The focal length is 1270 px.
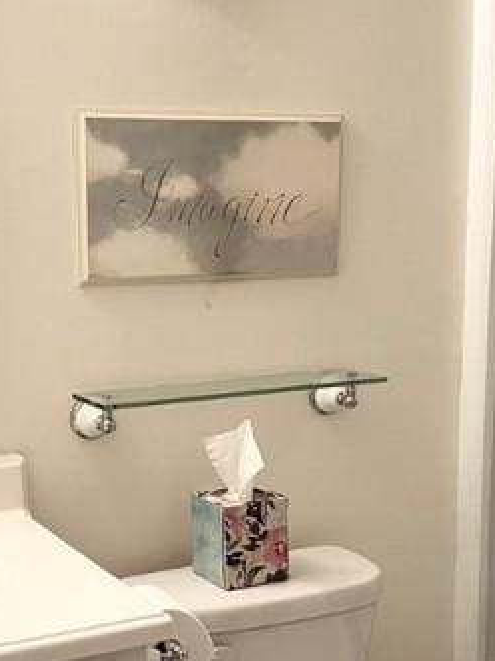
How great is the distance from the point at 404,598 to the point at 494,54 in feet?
3.11

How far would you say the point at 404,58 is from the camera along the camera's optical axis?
2171 millimetres

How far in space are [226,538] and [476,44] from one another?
968mm

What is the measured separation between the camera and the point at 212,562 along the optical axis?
6.11 ft

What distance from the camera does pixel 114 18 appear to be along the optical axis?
1904mm

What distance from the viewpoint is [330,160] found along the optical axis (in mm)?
2095

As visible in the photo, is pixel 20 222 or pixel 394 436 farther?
pixel 394 436

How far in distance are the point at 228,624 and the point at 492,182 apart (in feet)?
2.98

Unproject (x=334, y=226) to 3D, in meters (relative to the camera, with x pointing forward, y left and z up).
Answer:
(2.11, -0.14, 0.17)

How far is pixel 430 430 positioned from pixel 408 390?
88 millimetres

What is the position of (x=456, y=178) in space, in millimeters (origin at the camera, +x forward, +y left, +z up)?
(2244, -358, 258)

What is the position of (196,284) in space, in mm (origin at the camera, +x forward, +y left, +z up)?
(2006, 80, 71)

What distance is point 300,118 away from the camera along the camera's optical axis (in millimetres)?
2063

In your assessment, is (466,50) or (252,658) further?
(466,50)

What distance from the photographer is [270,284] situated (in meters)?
2.07

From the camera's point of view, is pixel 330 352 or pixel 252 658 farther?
pixel 330 352

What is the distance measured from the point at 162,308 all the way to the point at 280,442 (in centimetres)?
32

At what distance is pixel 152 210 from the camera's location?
6.38 ft

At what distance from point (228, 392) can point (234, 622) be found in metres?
0.37

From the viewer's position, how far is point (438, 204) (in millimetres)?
2231

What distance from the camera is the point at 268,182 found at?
2041 millimetres
